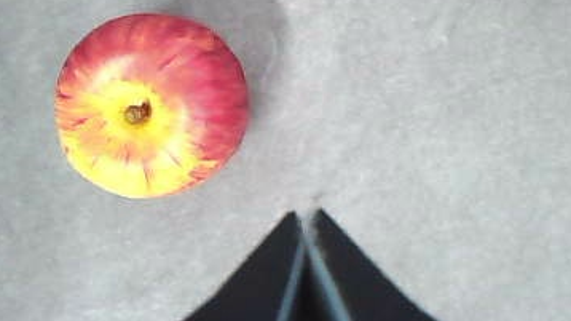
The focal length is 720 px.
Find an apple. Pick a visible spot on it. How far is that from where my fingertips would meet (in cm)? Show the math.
Where the fingertips would meet: at (308, 229), depth ≈ 13.4 cm
Apple: at (153, 85), depth ≈ 26.9 cm
Ahead = object depth - fingertip depth = 26.9 - 13.4 = 13.5 cm
Right of the fingertips ≈ -5.8 cm
Down from the fingertips ≈ -2.8 cm
Straight-line distance = √(ahead² + right² + down²) = √(13.5² + (-5.8)² + (-2.8)²) = 15.0 cm
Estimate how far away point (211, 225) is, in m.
0.33
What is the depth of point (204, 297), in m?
0.33
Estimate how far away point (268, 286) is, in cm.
9.9
